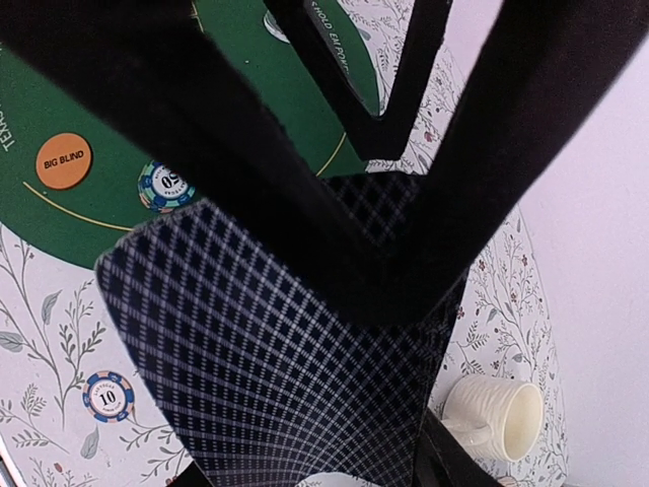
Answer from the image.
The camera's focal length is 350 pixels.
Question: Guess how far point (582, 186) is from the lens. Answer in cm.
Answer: 41.2

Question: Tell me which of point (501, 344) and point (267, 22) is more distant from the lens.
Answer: point (501, 344)

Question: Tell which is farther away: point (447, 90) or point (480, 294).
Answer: point (447, 90)

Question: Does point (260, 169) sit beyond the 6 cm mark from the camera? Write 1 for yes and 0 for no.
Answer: 0

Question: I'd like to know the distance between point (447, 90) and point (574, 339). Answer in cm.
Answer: 46.3

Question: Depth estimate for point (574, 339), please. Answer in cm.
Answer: 46.6

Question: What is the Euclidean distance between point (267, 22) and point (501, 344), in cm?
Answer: 50.4

